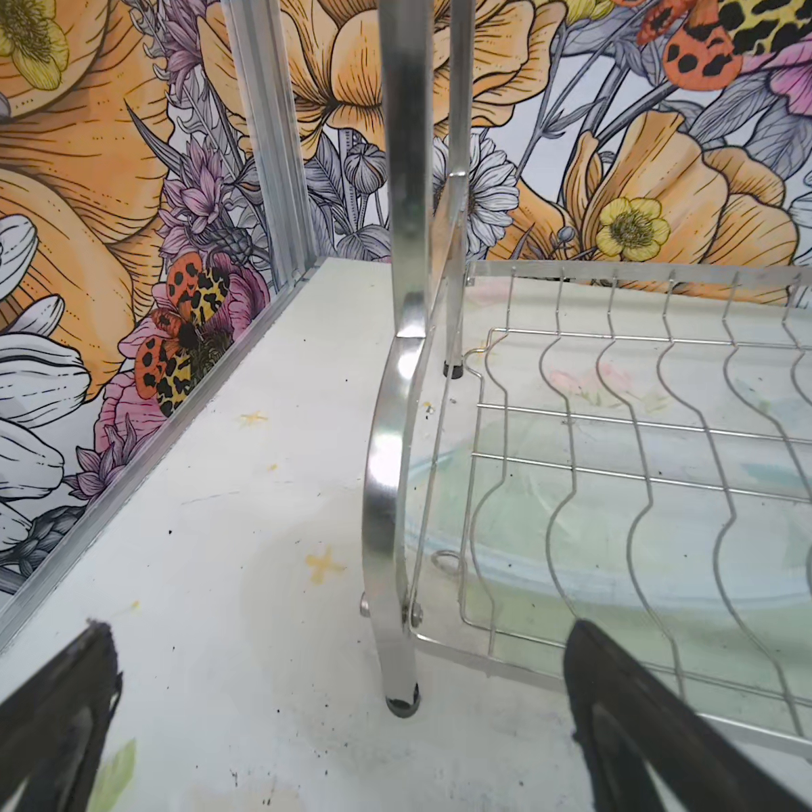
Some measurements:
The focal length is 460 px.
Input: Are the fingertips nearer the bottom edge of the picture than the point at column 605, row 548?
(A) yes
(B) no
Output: (A)
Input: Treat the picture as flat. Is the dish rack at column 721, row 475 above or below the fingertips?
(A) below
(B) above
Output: (B)
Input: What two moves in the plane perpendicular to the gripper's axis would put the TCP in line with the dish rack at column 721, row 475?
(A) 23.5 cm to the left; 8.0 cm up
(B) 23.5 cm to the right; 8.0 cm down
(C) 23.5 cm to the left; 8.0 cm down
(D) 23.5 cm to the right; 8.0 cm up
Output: (B)
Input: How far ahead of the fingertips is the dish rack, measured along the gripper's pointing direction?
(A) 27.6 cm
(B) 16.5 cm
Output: (B)
